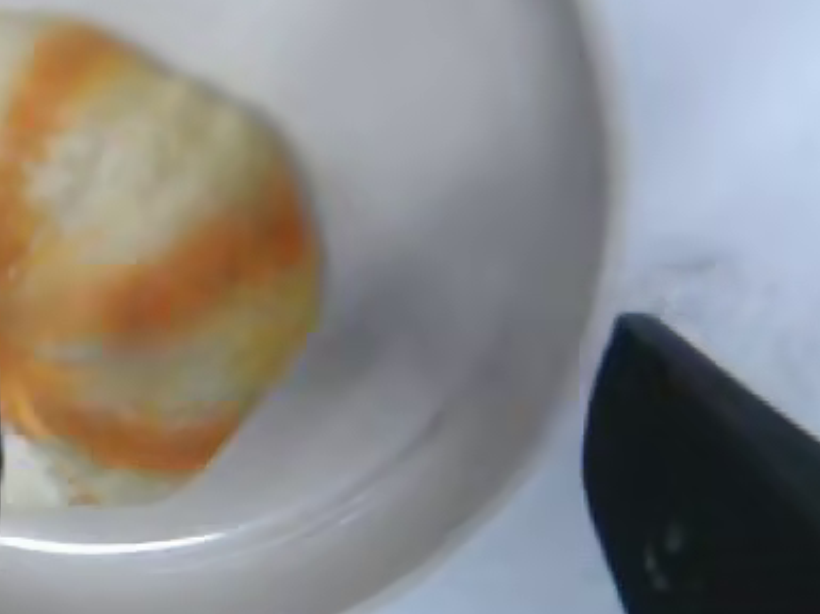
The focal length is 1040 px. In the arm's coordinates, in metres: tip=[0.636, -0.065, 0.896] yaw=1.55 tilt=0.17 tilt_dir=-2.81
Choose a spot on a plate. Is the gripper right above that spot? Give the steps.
Plate: at (501, 41)
Where the gripper would land: (320, 182)
Error right in the image ≈ 0.037 m
Error up in the image ≈ 0.030 m
Image right, in the arm's axes = (cos(yaw), sin(yaw)) = (cos(1.55), sin(1.55)) = (0.021, 1.000)
Image up, in the arm's axes = (-sin(yaw), cos(yaw)) = (-1.000, 0.021)
Move = error right × image right + error up × image up = 0.037 × (0.021, 1.000) + 0.030 × (-1.000, 0.021) = (-0.029, 0.038) m
Target = tip + move = (0.636, -0.065) + (-0.029, 0.038) = (0.607, -0.027) m
Distance to move = √((-0.029)² + 0.038²) = 0.048 m
Lined up (within 0.02 m)? 0.048 ≥ 0.02, so no
